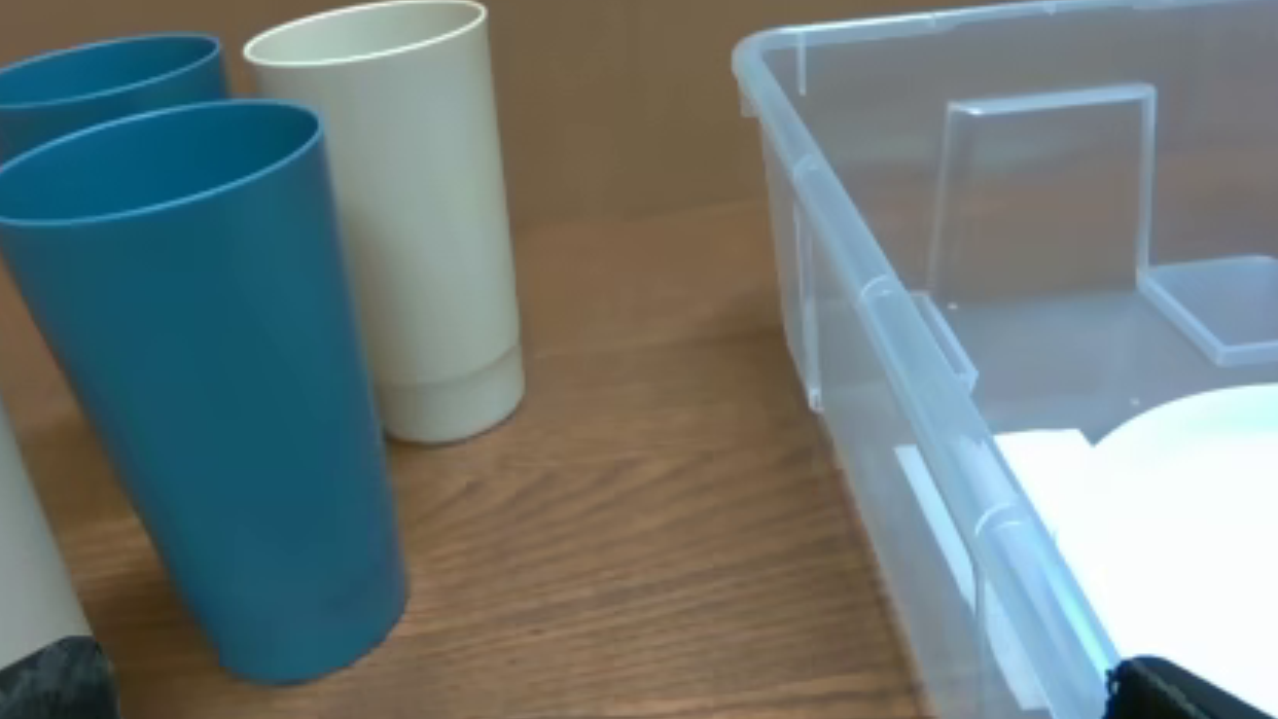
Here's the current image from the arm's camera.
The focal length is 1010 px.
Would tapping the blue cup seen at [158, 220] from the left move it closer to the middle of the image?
yes
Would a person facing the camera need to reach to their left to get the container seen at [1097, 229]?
yes
